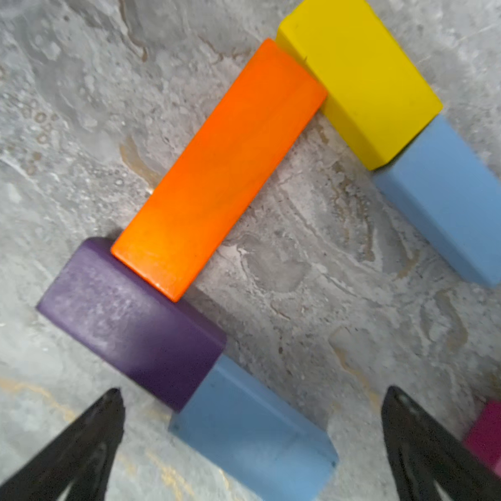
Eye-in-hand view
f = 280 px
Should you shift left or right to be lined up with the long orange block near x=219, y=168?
For the long orange block near x=219, y=168, it's left.
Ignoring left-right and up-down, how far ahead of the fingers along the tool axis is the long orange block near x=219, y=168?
37 millimeters from the fingertips.
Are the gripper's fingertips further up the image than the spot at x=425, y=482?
Yes.
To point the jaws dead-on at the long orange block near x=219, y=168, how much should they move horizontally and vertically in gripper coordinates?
It's 14 millimeters left and 66 millimeters up in the gripper's frame.
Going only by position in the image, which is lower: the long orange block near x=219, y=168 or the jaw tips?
The jaw tips are lower in the image.
